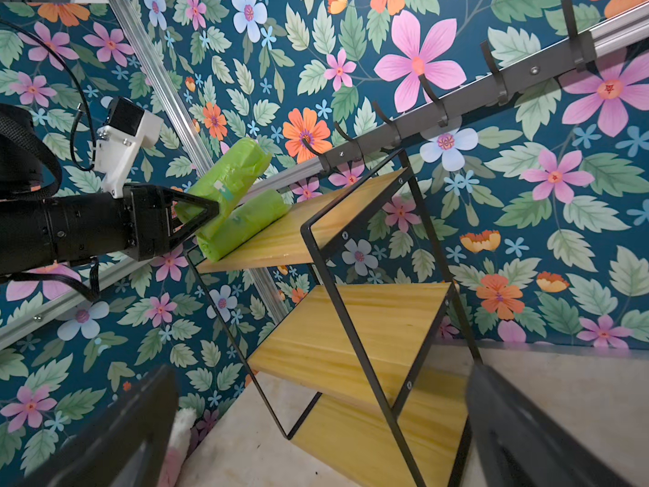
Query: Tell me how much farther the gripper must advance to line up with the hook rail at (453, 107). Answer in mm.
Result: 385 millimetres
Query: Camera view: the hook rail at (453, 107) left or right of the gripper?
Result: Right
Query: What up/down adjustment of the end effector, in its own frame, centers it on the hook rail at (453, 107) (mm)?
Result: Up by 13 millimetres
